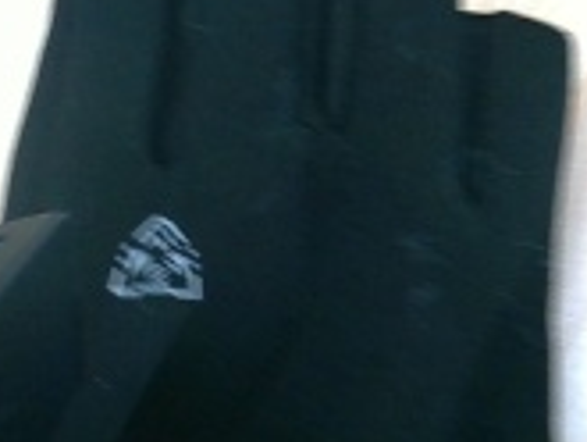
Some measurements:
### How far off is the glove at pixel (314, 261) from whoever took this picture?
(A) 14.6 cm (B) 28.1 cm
A

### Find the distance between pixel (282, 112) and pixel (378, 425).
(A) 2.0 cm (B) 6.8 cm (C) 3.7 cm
B

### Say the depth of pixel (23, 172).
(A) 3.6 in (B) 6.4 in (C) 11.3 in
B

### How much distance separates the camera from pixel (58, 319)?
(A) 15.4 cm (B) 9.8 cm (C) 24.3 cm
B

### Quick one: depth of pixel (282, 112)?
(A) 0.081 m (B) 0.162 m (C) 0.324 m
B

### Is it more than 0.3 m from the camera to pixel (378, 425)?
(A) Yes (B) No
B

